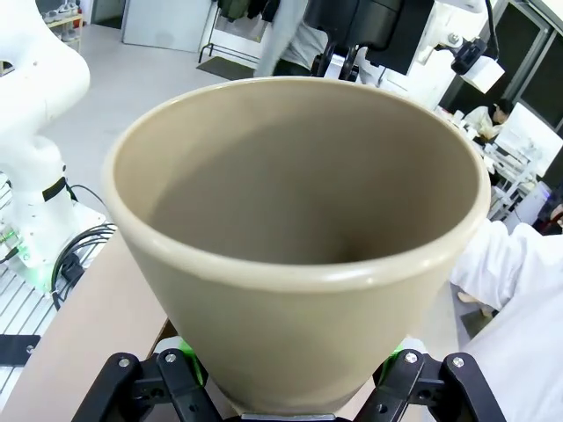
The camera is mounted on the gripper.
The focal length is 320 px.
Input: In this picture, how far from the camera is the tumbler at pixel x=299, y=237? Roughly is fine.
Output: 14 centimetres
Input: depth from camera for pixel x=368, y=217
Roughly is fine.
Output: 12 centimetres
Input: Depth-wise, which is further back, pixel x=401, y=59 or pixel x=171, y=214?
Output: pixel x=401, y=59
Input: Which is closer to where the photo was taken from, pixel x=82, y=164 or pixel x=230, y=23?
Output: pixel x=82, y=164
Input: What depth would a depth sensor at the camera report for pixel x=59, y=315? Roughly is fine.
Output: 36 centimetres
Input: Camera distance of pixel x=485, y=25? Roughly is fine.
Output: 257 centimetres
Input: what's the real distance the tumbler at pixel x=299, y=237 to pixel x=171, y=214
Roughly is fine.
Output: 6 centimetres
